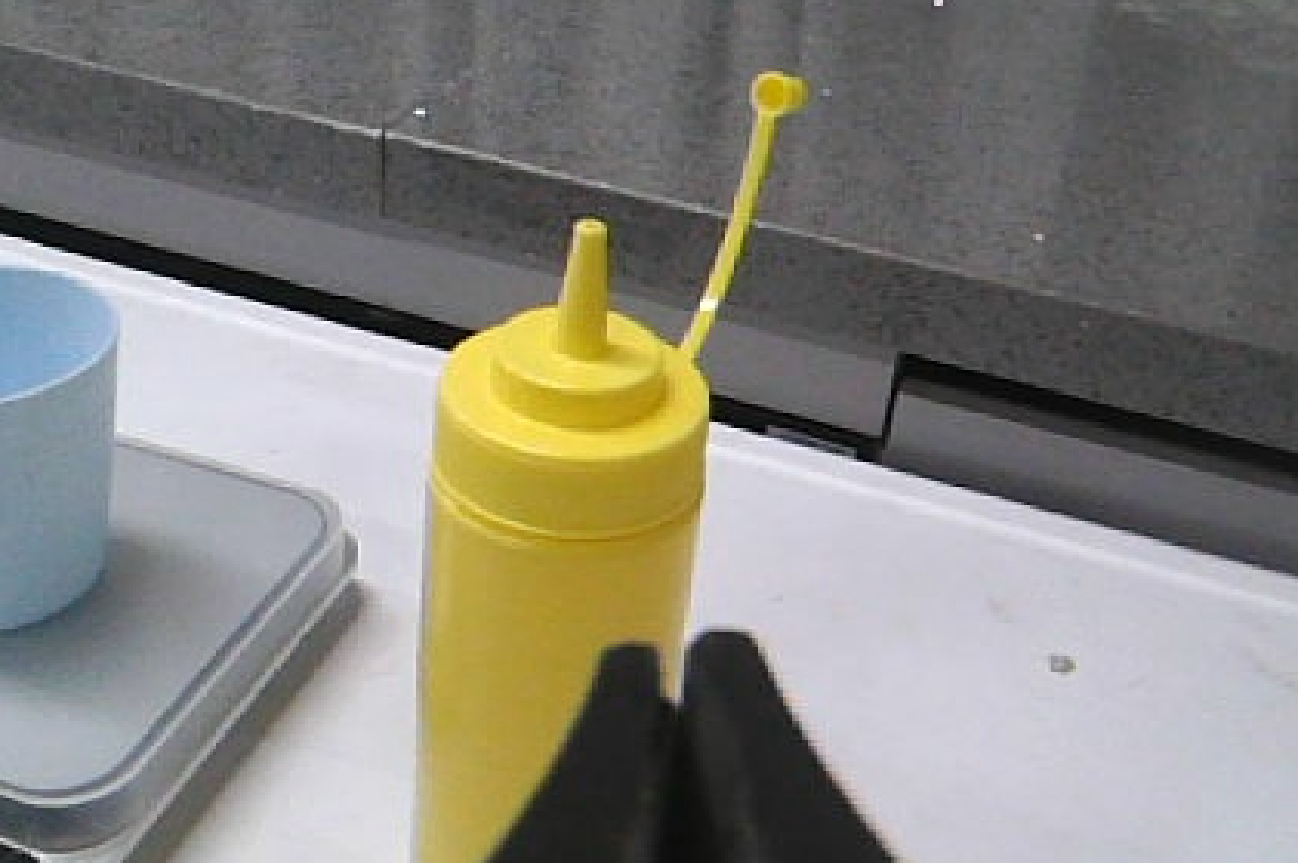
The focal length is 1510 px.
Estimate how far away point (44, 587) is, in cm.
42.2
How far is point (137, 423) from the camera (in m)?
0.590
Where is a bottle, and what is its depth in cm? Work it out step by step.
Location: (571, 429)
Opposite edges: (432, 462), (694, 520)
Apparent span = sqrt((694 - 432)**2 + (520 - 462)**2) = 268 px
Real span ~ 5.9 cm
Depth = focal length * real span / apparent span = 1510 * 5.9 / 268 = 33.2 cm
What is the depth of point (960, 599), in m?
0.549
